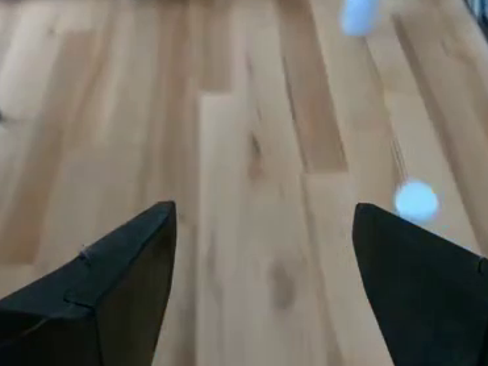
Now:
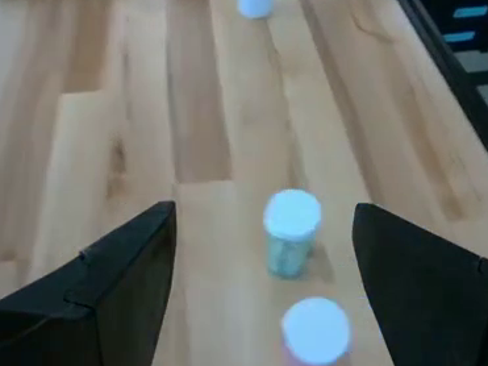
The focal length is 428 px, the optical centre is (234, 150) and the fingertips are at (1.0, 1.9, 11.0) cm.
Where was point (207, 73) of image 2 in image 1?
[318, 82]
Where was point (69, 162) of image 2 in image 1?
[214, 150]
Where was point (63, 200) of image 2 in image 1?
[216, 181]
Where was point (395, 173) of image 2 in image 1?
[479, 175]
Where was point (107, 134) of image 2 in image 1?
[242, 129]
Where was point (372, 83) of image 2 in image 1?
[458, 98]
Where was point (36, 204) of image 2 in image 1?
[195, 183]
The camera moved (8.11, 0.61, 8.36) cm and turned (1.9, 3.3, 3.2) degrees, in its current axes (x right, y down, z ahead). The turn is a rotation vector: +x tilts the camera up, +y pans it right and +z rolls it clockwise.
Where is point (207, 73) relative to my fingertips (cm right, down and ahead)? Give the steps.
Match in image 1: (318, 82)
Lens distortion: small
Without the rotation = (318, 82) rotated by (-1.9, -3.3, -3.2) degrees = (289, 93)
Shift in x = 289 − 207 = 82 px
Pixels from centre = 289 − 234 = 55 px
Depth = (focal length × move right − pixels from centre × move ahead) ÷ shift = (428 × 8.11 − 55 × 8.36) ÷ 82 = (3471.08 − 459.8) ÷ 82 = 3011.28 ÷ 82 = 36.7 cm
Right of the camera = (x − centre x) × depth ÷ focal length = (207 − 234) × 36.7 ÷ 428 = -2.3 cm
Down from the camera = (y − centre y) × depth ÷ focal length = (73 − 150) × 36.7 ÷ 428 = -6.6 cm
Offset = (right, down, depth) − fingertips = (-2.3, -6.6, 36.7) − (1.0, 1.9, 11.0) = (-3.3, -8.5, 25.7) cm
Between the fingers? no
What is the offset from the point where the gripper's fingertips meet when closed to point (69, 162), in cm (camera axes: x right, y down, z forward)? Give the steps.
Match in image 1: (214, 150)
Lens distortion: small
Without the rotation = (214, 150) rotated by (-1.9, -3.3, -3.2) degrees = (190, 166)
Shift in x = 190 − 69 = 121 px
Pixels from centre = 190 − 234 = -44 px
Depth = (focal length × move right − pixels from centre × move ahead) ÷ shift = (428 × 8.11 − (-44) × 8.36) ÷ 121 = (3471.08 − (-367.84)) ÷ 121 = 3838.92 ÷ 121 = 31.7 cm
Right of the camera = (x − centre x) × depth ÷ focal length = (69 − 234) × 31.7 ÷ 428 = -12.2 cm
Down from the camera = (y − centre y) × depth ÷ focal length = (162 − 150) × 31.7 ÷ 428 = 0.9 cm
Offset = (right, down, depth) − fingertips = (-12.2, 0.9, 31.7) − (1.0, 1.9, 11.0) = (-13.2, -1.0, 20.7) cm
Between the fingers? no
